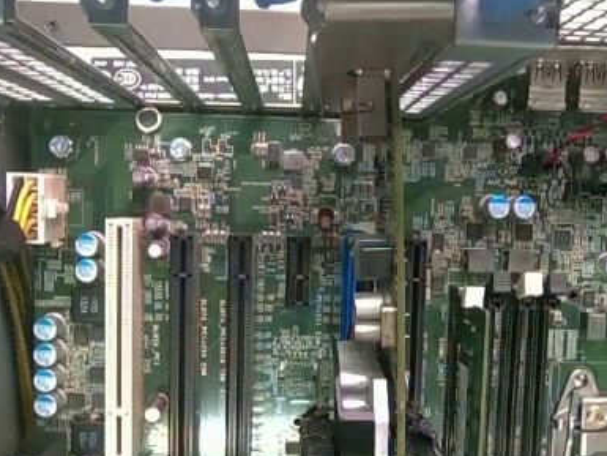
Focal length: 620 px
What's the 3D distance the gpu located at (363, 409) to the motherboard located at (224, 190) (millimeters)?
115
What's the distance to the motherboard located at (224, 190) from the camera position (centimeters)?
22.6
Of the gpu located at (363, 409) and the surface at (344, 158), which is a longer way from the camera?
surface at (344, 158)
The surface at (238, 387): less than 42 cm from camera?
Yes
